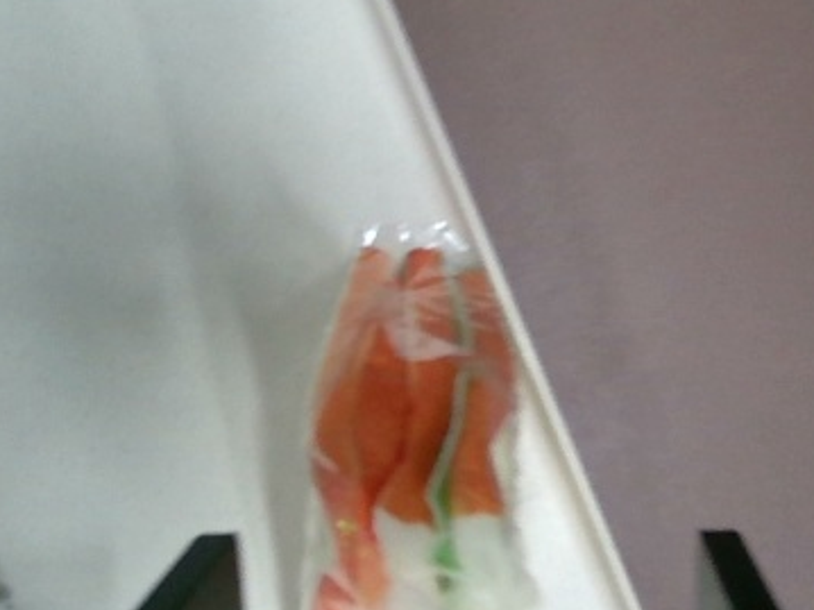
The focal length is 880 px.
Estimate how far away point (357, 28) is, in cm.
27.4
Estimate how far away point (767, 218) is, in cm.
30.1
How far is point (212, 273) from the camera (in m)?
0.26
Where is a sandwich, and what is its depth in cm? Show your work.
Location: (411, 475)
Endpoints: (315, 488), (507, 500)
Size in pixels = sqrt((507 - 315)**2 + (500 - 488)**2) = 192 px
Physical size ~ 4.1 cm
Distance from the camera = focal length * physical size / size in pixels = 880 * 4.1 / 192 = 18.8 cm
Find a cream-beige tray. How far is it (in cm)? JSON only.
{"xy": [23, 157], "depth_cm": 25.4}
